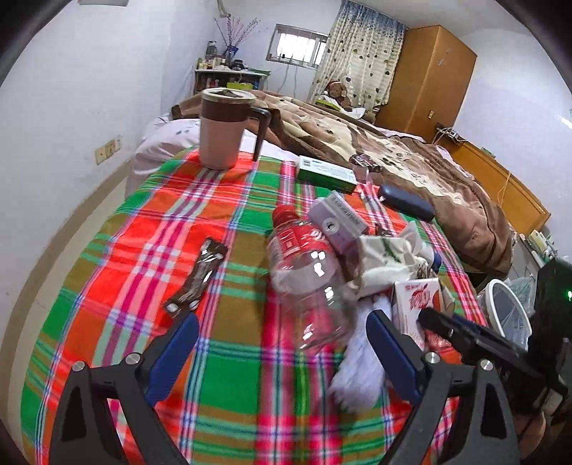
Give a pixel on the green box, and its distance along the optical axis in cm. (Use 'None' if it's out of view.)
325,174, 37 centimeters
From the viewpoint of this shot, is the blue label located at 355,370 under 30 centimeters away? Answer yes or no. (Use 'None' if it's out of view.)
None
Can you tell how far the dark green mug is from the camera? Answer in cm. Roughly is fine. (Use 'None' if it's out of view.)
None
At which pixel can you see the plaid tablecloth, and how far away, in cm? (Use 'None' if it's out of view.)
228,386, 13 centimeters
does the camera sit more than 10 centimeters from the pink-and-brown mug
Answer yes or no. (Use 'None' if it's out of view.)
Yes.
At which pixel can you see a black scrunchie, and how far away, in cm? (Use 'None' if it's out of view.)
None
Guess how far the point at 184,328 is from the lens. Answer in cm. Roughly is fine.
9 centimeters.
